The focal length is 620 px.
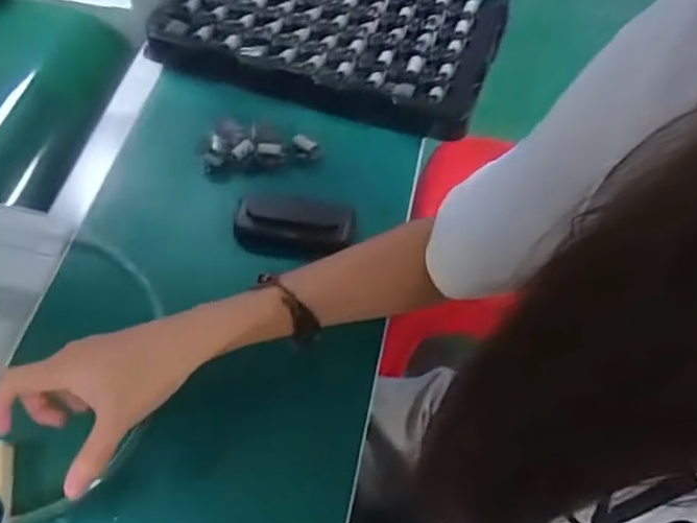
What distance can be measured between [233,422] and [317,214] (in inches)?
7.73

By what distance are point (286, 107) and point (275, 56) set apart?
2.44 inches

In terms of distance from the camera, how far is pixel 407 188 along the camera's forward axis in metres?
0.626

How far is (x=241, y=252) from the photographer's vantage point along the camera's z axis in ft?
1.782

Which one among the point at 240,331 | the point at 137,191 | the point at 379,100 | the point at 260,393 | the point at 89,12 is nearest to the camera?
the point at 240,331

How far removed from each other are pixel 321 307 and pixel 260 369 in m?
0.091

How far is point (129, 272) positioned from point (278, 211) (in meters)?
0.141

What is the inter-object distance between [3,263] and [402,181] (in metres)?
0.385

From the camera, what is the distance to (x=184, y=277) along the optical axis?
20.63 inches

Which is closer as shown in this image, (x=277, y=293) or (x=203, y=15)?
(x=277, y=293)

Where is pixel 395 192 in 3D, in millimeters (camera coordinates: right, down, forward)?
(44, -68, 625)

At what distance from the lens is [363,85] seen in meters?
0.634

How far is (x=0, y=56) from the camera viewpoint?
2.459 feet

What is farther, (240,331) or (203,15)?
(203,15)

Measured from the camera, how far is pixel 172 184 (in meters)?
0.581

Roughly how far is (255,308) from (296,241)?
0.132 m

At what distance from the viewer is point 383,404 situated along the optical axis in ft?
2.015

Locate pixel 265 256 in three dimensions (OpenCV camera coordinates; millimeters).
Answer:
(-76, -5, 543)

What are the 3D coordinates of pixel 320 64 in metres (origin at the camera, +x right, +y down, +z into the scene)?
(-0.031, -0.205, 0.647)

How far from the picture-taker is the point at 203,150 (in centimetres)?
59.7

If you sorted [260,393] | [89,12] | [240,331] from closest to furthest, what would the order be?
[240,331]
[260,393]
[89,12]

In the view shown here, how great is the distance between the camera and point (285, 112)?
0.632 meters

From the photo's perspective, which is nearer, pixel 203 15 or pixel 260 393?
pixel 260 393
